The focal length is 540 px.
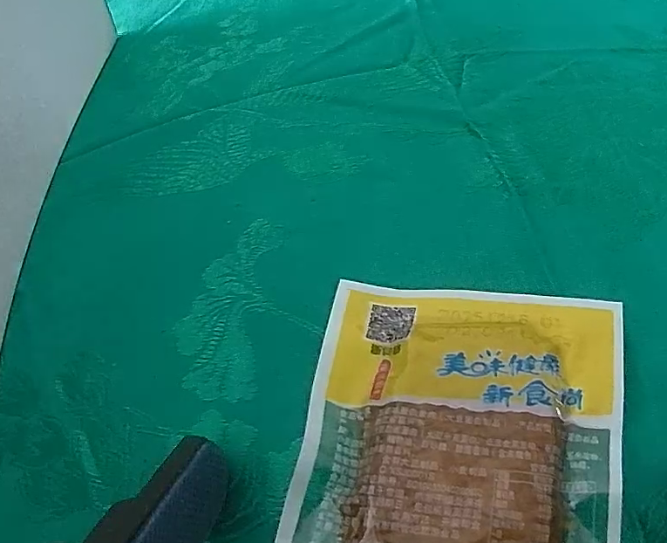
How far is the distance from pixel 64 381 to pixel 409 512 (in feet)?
0.335

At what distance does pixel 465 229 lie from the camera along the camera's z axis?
14.6 cm

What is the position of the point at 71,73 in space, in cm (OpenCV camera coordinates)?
(-12.8, -9.1, 22.0)

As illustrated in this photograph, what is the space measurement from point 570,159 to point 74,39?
22.8 cm

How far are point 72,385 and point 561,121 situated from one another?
0.578ft

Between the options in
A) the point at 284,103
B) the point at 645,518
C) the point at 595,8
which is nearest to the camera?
the point at 645,518

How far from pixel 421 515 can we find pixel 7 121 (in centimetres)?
18.7

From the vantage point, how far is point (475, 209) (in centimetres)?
15.0

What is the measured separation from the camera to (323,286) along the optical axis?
142mm

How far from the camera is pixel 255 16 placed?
25.8 cm

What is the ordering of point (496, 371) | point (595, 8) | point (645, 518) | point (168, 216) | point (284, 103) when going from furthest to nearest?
point (595, 8), point (284, 103), point (168, 216), point (496, 371), point (645, 518)

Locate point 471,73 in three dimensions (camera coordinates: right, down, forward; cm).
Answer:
(5.1, -7.7, 19.4)

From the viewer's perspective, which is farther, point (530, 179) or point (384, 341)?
point (530, 179)

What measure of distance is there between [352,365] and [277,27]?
18.8 cm

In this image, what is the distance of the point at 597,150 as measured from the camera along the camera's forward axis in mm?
159

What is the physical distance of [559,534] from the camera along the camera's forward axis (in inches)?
3.55

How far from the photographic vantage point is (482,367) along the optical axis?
116 mm

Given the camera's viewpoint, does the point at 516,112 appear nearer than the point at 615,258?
No

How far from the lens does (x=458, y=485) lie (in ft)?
0.327

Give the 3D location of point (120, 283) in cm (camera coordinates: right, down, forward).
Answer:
(-6.6, 0.3, 15.7)

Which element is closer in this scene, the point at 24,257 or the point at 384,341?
the point at 384,341

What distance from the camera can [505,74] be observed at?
191 millimetres

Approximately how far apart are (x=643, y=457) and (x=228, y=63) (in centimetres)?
22.0
